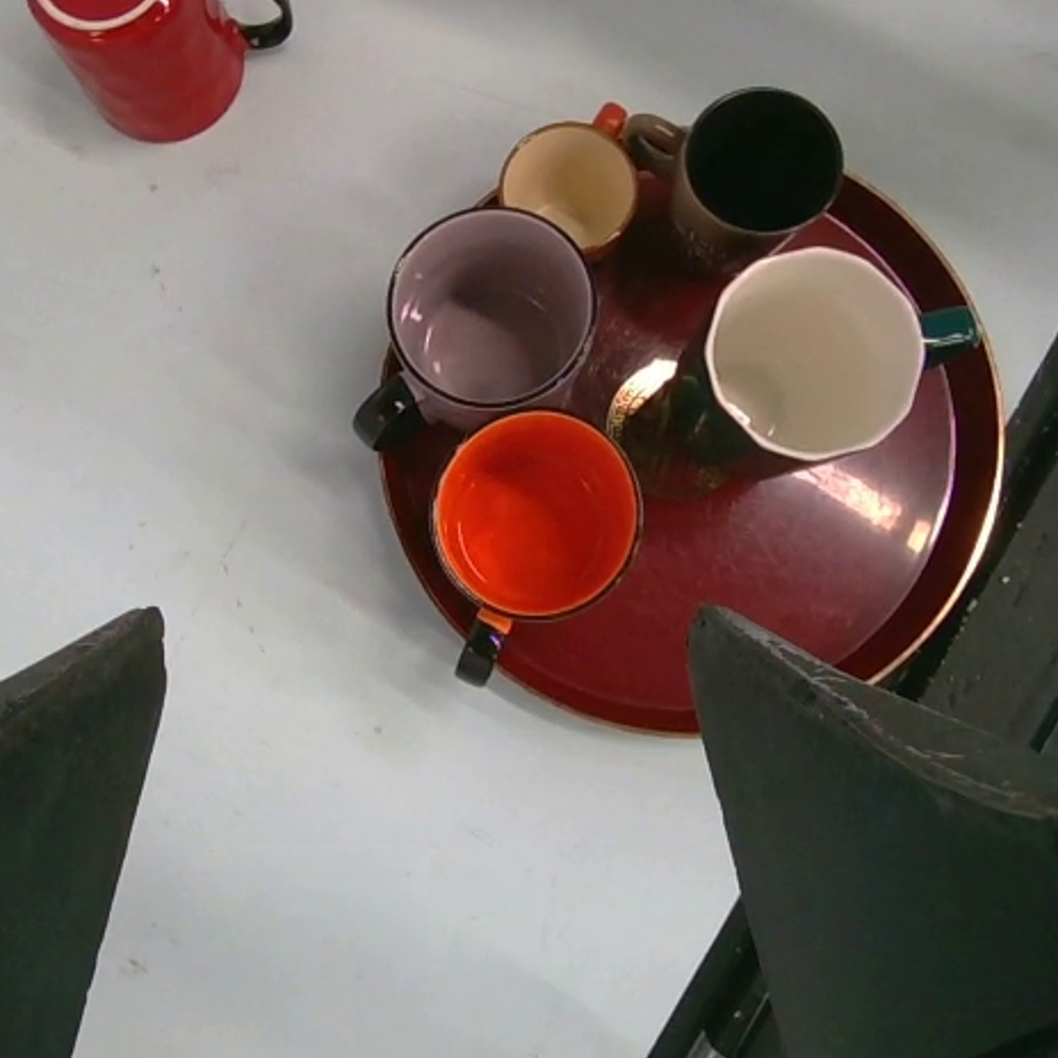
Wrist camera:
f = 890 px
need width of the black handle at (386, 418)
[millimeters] 30 mm
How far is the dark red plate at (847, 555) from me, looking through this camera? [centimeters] 44.4 cm
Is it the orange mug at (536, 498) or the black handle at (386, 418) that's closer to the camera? The black handle
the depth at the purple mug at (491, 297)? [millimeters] 455 mm
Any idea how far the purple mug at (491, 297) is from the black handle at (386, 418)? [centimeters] 10.8 cm
